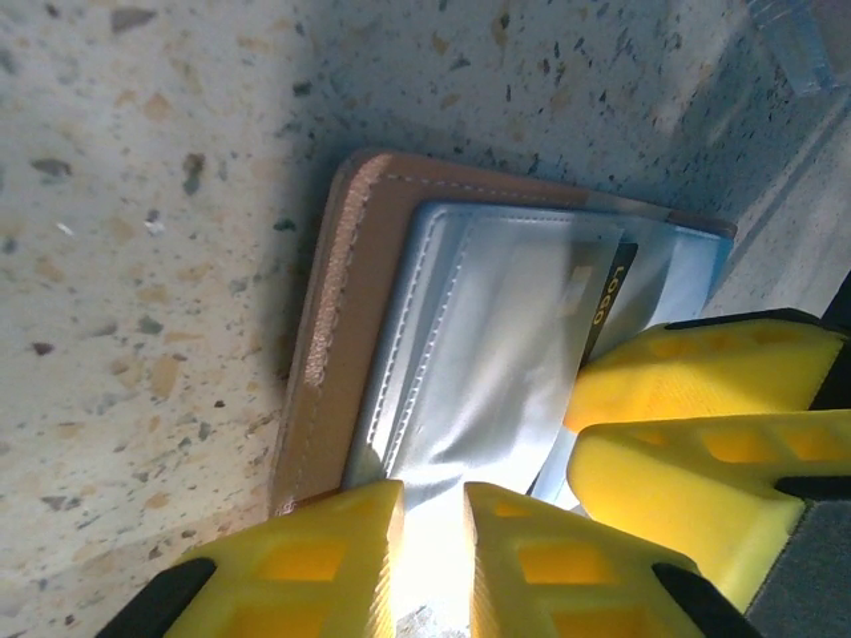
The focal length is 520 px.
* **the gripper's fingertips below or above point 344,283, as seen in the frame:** below
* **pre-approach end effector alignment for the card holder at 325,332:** left 1.4 cm / up 4.1 cm
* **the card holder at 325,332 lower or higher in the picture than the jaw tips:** higher
